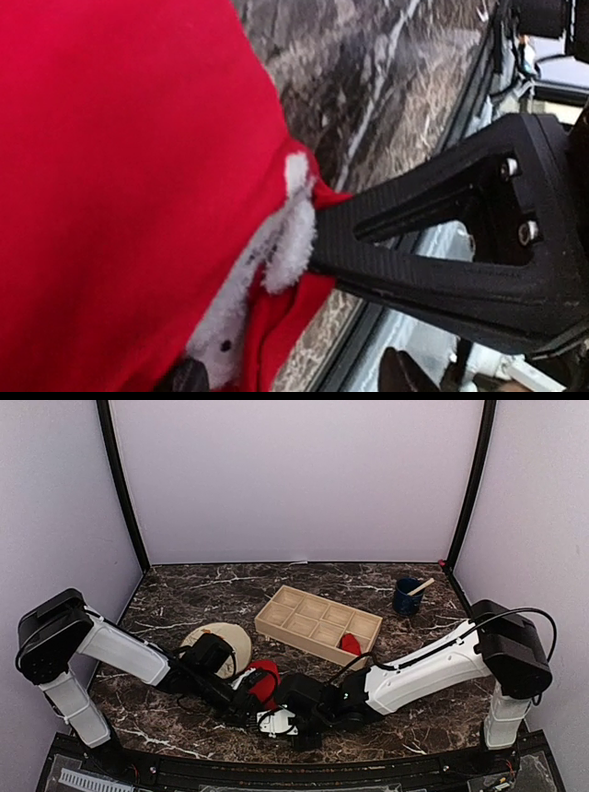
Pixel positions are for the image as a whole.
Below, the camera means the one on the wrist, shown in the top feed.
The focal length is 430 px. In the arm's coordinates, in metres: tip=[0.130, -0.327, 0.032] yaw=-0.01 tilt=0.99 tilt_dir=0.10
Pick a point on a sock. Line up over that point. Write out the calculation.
Sock: pixel (55, 120)
Where the gripper would land: (245, 348)
Gap right in the picture ≈ -0.030 m
Gap up in the picture ≈ 0.064 m
Picture right, in the arm's axes = (cos(yaw), sin(yaw)) = (cos(-0.01), sin(-0.01)) = (1.000, -0.010)
Picture up, in the arm's axes = (-sin(yaw), cos(yaw)) = (0.010, 1.000)
Move = gap right · picture right + gap up · picture up = -0.030 · (1.000, -0.010) + 0.064 · (0.010, 1.000) = (-0.029, 0.064) m
New position = tip + move = (0.130, -0.327) + (-0.029, 0.064) = (0.101, -0.263) m
Length of the move = √((-0.029)² + 0.064²) = 0.070 m
Lined up to begin with (within 0.02 m)? 0.070 ≥ 0.02, so no
